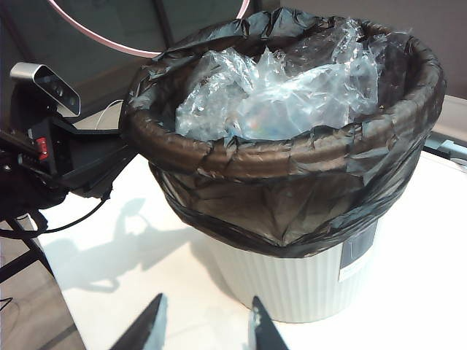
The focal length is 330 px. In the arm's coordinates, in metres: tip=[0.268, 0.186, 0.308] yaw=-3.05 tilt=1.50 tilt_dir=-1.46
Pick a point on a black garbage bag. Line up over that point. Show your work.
Black garbage bag: at (292, 211)
Going straight down, the gripper lands: below the image
Gap right in the image ≈ 0.030 m
Gap up in the image ≈ 0.103 m
Image right, in the arm's axes = (cos(yaw), sin(yaw)) = (cos(-3.05), sin(-3.05)) = (-0.996, -0.091)
Image up, in the arm's axes = (-sin(yaw), cos(yaw)) = (0.091, -0.996)
Move = gap right * image right + gap up * image up = 0.030 * (-0.996, -0.091) + 0.103 * (0.091, -0.996) = (-0.021, -0.105) m
New position = tip + move = (0.268, 0.186) + (-0.021, -0.105) = (0.247, 0.081) m
Distance to move = sqrt((-0.021)^2 + (-0.105)^2) = 0.107 m
Lined up to begin with (within 0.02 m)? 0.107 >= 0.02, so no
